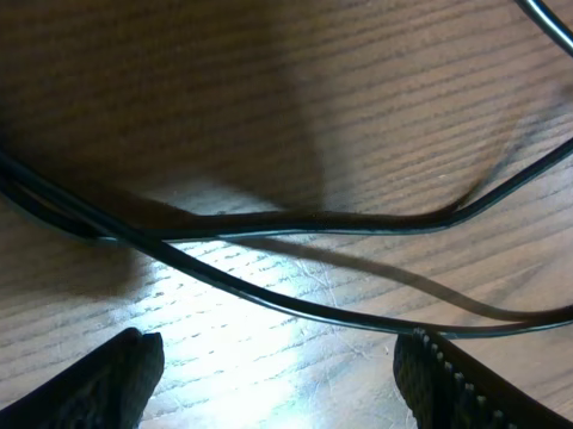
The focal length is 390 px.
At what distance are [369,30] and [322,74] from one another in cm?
1.7

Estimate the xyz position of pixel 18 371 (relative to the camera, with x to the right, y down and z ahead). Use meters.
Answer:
(-0.074, 0.043, 0.105)

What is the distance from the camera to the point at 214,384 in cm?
12.8

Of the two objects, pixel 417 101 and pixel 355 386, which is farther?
pixel 355 386

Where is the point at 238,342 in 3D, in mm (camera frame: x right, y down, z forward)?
(-16, 42, 125)

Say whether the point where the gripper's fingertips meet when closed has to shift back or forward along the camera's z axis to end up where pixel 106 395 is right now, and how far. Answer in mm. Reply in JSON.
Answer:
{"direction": "back", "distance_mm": 19}

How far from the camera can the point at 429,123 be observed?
11.9 cm

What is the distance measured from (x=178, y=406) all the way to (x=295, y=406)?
0.143 ft

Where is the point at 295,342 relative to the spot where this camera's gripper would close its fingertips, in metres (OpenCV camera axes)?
(0.005, 0.010, 0.038)

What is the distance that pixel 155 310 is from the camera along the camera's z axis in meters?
0.11

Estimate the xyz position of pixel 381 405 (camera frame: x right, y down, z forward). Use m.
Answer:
(0.039, 0.080, 0.161)

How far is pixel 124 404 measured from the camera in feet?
0.28

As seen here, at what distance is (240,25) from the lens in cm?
9.2

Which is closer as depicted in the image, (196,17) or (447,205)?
(196,17)

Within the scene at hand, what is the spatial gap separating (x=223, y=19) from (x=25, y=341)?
0.10 m

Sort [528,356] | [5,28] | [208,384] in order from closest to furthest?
[5,28] → [208,384] → [528,356]

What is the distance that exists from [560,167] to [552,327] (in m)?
0.08

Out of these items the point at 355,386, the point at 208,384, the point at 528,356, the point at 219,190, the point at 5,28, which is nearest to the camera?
the point at 5,28

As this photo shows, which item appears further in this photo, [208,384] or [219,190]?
[208,384]

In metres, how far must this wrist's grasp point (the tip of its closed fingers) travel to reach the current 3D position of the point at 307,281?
0.03

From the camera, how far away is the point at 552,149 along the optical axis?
0.459 feet

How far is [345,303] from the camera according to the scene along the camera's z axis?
0.440 feet

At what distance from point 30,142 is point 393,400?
159 millimetres

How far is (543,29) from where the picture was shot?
0.396 feet

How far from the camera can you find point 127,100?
0.09 meters

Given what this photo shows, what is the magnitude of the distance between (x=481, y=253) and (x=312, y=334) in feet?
0.23

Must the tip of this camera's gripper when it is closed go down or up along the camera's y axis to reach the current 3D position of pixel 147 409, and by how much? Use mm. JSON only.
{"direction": "down", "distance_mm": 29}
